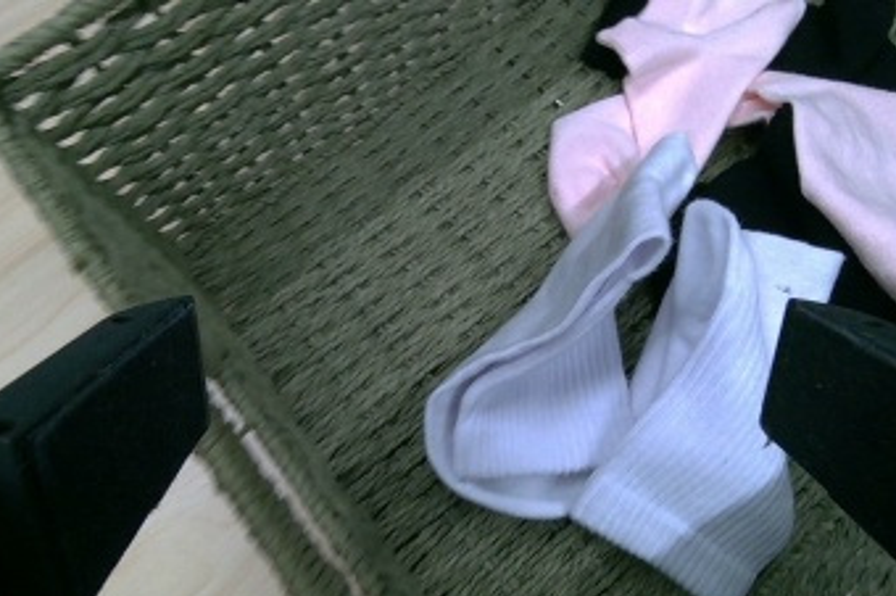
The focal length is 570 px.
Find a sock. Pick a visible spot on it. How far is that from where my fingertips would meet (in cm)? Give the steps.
Where the fingertips would meet: at (496, 327), depth ≈ 11.2 cm
Sock: at (689, 499), depth ≈ 19.3 cm
Forward = object depth − fingertip depth = 19.3 − 11.2 = 8.1 cm
Right of the fingertips ≈ 7.2 cm
Down from the fingertips ≈ 6.0 cm
Distance = √(forward² + right² + down²) = √(8.1² + 7.2² + 6.0²) = 12.4 cm
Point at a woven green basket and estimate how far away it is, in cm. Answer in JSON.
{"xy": [275, 156], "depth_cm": 25.0}
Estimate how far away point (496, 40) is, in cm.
28.5
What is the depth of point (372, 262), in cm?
25.3
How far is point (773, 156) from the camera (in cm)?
23.4
